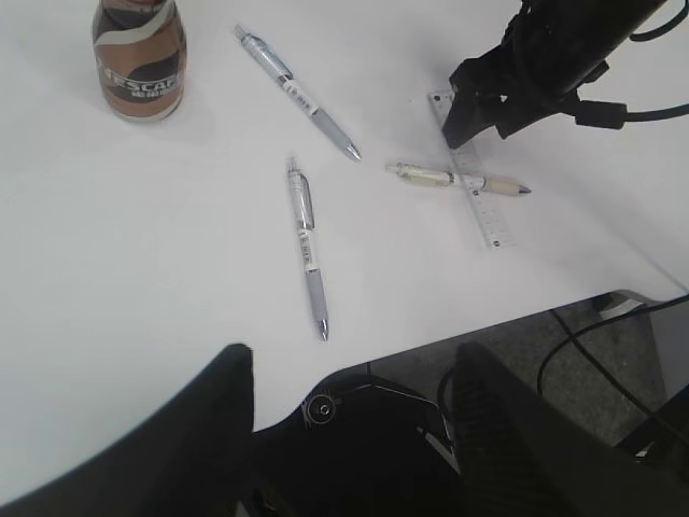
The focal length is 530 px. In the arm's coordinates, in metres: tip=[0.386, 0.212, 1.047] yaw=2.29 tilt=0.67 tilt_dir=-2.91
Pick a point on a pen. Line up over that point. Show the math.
Pen: at (276, 69)
Going straight down, the gripper lands at: (213, 361)
Gap right in the image ≈ 0.038 m
Gap up in the image ≈ 0.238 m
Image right, in the arm's axes = (cos(yaw), sin(yaw)) = (cos(2.29), sin(2.29)) = (-0.659, 0.752)
Image up, in the arm's axes = (-sin(yaw), cos(yaw)) = (-0.752, -0.659)
Move = gap right * image right + gap up * image up = 0.038 * (-0.659, 0.752) + 0.238 * (-0.752, -0.659) = (-0.204, -0.128) m
New position = tip + move = (0.386, 0.212) + (-0.204, -0.128) = (0.182, 0.084) m
Length of the move = sqrt((-0.204)^2 + (-0.128)^2) = 0.241 m
Already lined up (within 0.02 m)? 0.241 >= 0.02, so no
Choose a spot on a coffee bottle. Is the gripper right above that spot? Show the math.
Coffee bottle: at (140, 42)
Going straight down, the gripper lands at: (213, 361)
Gap right in the image ≈ -0.062 m
Gap up in the image ≈ 0.183 m
Image right, in the arm's axes = (cos(yaw), sin(yaw)) = (cos(2.29), sin(2.29)) = (-0.659, 0.752)
Image up, in the arm's axes = (-sin(yaw), cos(yaw)) = (-0.752, -0.659)
Move = gap right * image right + gap up * image up = -0.062 * (-0.659, 0.752) + 0.183 * (-0.752, -0.659) = (-0.097, -0.167) m
New position = tip + move = (0.386, 0.212) + (-0.097, -0.167) = (0.289, 0.045) m
Length of the move = sqrt((-0.097)^2 + (-0.167)^2) = 0.193 m
Lined up (within 0.02 m)? 0.193 >= 0.02, so no
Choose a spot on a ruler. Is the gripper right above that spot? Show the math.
Ruler: at (465, 156)
Going straight down, the gripper lands at: (213, 361)
Gap right in the image ≈ 0.221 m
Gap up in the image ≈ 0.187 m
Image right, in the arm's axes = (cos(yaw), sin(yaw)) = (cos(2.29), sin(2.29)) = (-0.659, 0.752)
Image up, in the arm's axes = (-sin(yaw), cos(yaw)) = (-0.752, -0.659)
Move = gap right * image right + gap up * image up = 0.221 * (-0.659, 0.752) + 0.187 * (-0.752, -0.659) = (-0.286, 0.043) m
New position = tip + move = (0.386, 0.212) + (-0.286, 0.043) = (0.100, 0.255) m
Length of the move = sqrt((-0.286)^2 + 0.043^2) = 0.289 m
Lined up (within 0.02 m)? 0.289 >= 0.02, so no
